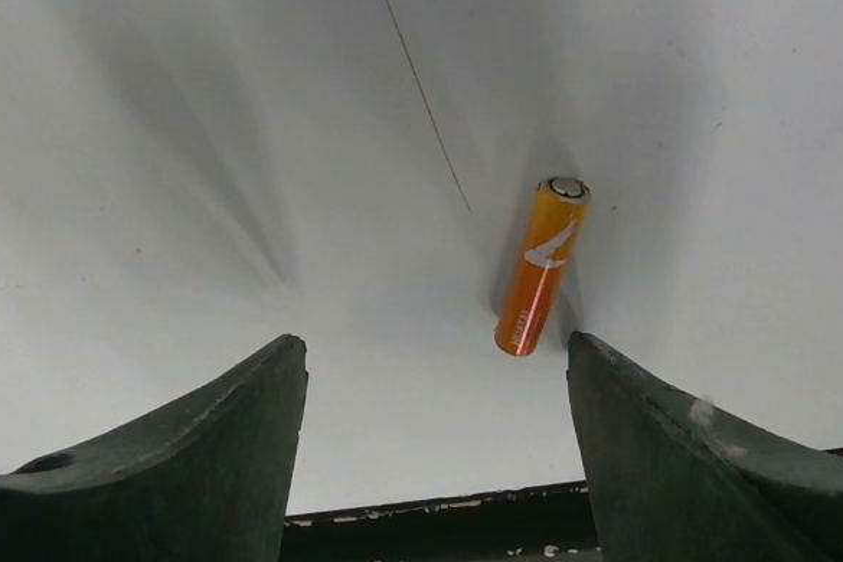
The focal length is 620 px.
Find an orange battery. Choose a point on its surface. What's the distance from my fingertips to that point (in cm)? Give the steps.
Where the fingertips would meet: pixel (436, 347), depth ≈ 14.9 cm
Orange battery: pixel (562, 195), depth ≈ 12.6 cm
Ahead = object depth - fingertip depth = 12.6 - 14.9 = -2.3 cm
Right of the fingertips ≈ 2.6 cm
Down from the fingertips ≈ -3.4 cm
Total distance = sqrt(ahead^2 + right^2 + down^2) = sqrt((-2.3)^2 + 2.6^2 + (-3.4)^2) = 4.9 cm
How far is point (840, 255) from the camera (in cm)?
12.6
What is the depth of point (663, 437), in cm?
8.7
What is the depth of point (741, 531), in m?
0.07
